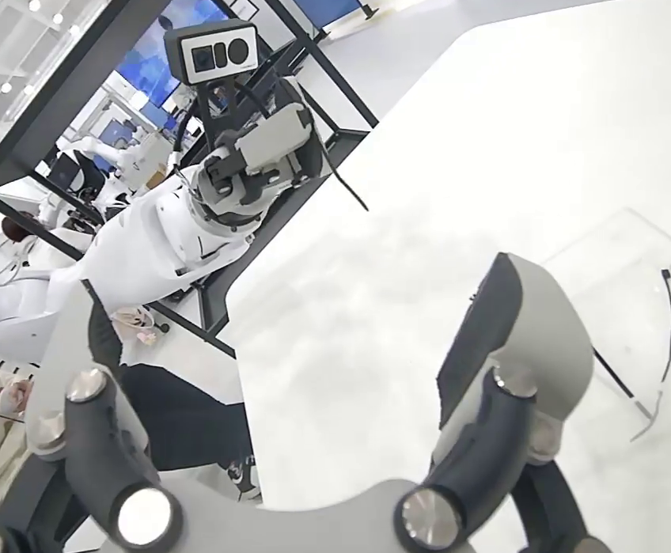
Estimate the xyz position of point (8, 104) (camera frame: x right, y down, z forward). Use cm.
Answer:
(-403.5, -207.4, 416.0)

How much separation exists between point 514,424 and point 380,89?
2.084m

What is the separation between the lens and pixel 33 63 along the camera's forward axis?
411.8cm

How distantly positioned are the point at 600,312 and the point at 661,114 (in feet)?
0.534

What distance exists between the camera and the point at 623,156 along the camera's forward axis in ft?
0.906

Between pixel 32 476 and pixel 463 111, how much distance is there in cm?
48.7

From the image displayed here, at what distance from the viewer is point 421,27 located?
201.6cm

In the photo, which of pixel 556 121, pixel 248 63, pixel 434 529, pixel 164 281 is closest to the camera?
pixel 434 529

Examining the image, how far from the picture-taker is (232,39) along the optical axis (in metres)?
0.272

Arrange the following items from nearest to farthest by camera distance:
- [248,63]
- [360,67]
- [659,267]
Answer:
[659,267] → [248,63] → [360,67]

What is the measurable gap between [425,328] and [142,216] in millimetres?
294

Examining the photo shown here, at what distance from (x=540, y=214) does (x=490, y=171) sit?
81mm

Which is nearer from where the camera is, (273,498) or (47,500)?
(47,500)

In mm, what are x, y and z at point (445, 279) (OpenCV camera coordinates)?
(91, 4, 333)

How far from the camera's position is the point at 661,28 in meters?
0.306

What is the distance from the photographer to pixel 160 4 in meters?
0.889

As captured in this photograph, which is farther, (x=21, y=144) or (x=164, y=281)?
(x=21, y=144)

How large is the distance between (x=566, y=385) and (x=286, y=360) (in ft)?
1.140

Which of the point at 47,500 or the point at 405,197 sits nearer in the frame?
the point at 47,500

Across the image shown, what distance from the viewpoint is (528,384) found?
7.9 centimetres

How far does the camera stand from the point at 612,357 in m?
0.220

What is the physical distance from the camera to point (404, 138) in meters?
0.511

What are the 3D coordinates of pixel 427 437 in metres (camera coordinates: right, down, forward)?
(0.060, 0.107, 0.270)
